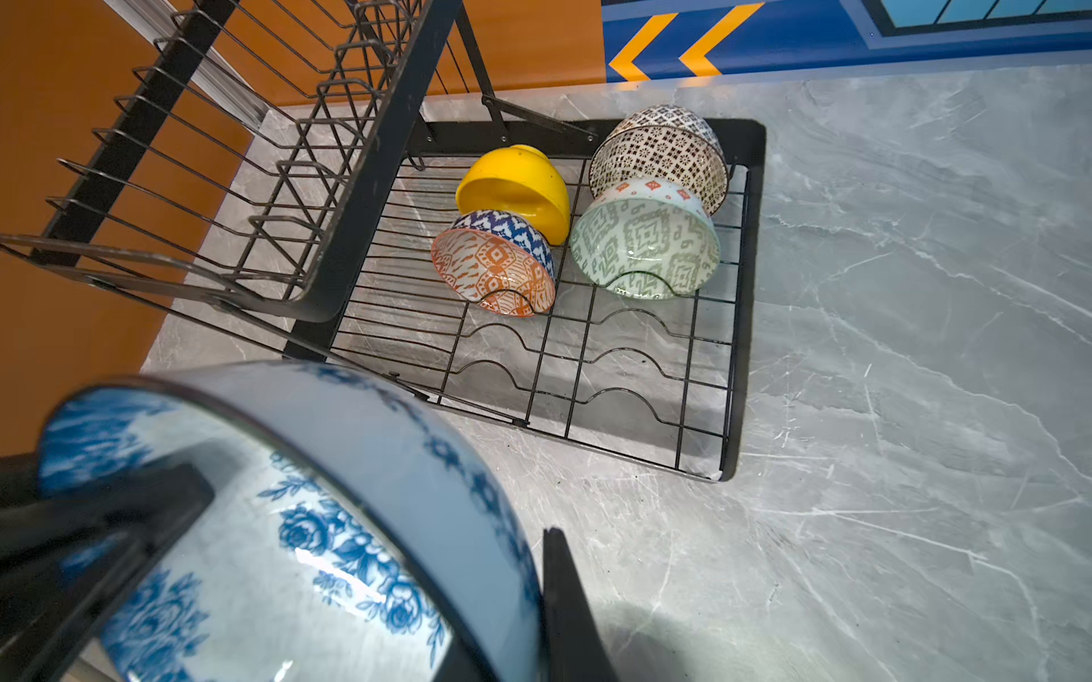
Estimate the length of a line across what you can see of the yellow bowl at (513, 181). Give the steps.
True size ≈ 9.1 cm
Edges: (469, 170), (568, 205)
Apparent size = sqrt((568 - 469)^2 + (205 - 170)^2) = 105 px
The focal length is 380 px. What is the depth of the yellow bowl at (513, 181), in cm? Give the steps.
Distance = focal length * true size / apparent size = 380 * 9.1 / 105 = 32.9 cm
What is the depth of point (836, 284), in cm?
33.4
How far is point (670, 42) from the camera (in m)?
0.44
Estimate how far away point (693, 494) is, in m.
0.31
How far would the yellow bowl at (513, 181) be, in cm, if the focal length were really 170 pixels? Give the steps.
Distance = focal length * true size / apparent size = 170 * 9.1 / 105 = 14.7 cm
